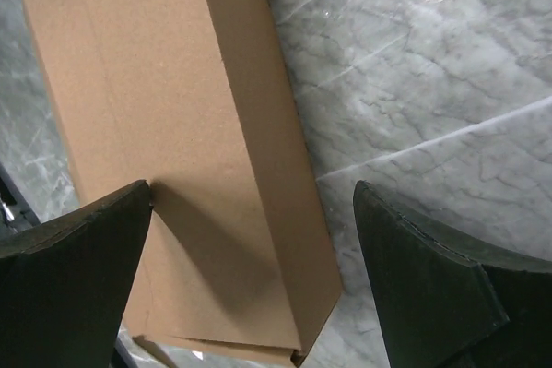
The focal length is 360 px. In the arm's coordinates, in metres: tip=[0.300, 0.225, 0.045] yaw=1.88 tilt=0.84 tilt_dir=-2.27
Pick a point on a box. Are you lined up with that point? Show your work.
Box: pixel (151, 21)
Where the gripper would land if lowered vertically: (251, 189)
Offset right in the picture ~ -0.030 m
Offset up in the picture ~ 0.065 m
Picture right, in the arm's axes = (cos(yaw), sin(yaw)) = (cos(1.88), sin(1.88)) = (-0.304, 0.953)
Picture up, in the arm's axes = (-sin(yaw), cos(yaw)) = (-0.953, -0.304)
Move = offset right * picture right + offset up * picture up = -0.030 * (-0.304, 0.953) + 0.065 * (-0.953, -0.304) = (-0.053, -0.048) m
Goal = tip + move = (0.300, 0.225) + (-0.053, -0.048) = (0.247, 0.177) m
Length of the move = sqrt((-0.053)**2 + (-0.048)**2) = 0.072 m
Lined up (within 0.02 m)? 0.072 >= 0.02, so no
